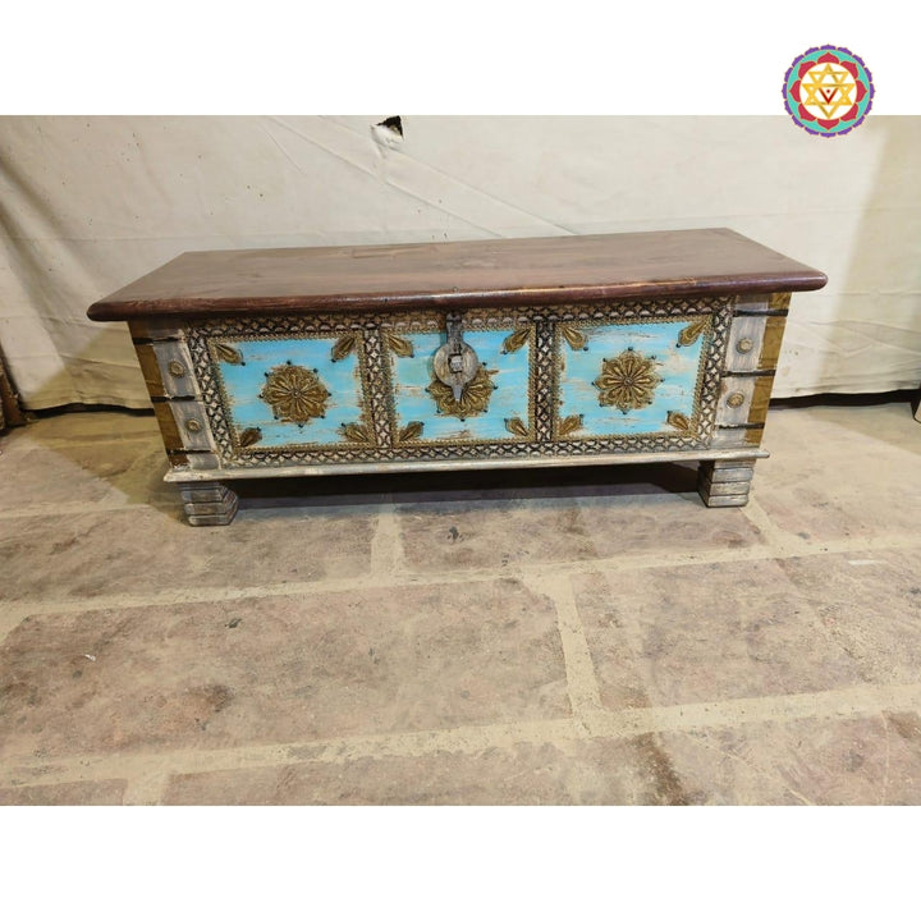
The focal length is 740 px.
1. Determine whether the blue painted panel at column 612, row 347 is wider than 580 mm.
No
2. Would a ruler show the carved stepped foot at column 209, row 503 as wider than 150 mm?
No
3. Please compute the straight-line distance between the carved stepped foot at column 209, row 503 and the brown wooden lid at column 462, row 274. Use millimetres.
607
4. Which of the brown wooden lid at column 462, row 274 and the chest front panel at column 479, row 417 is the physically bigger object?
brown wooden lid
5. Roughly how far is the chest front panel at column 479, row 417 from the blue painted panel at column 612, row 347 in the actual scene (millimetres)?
243
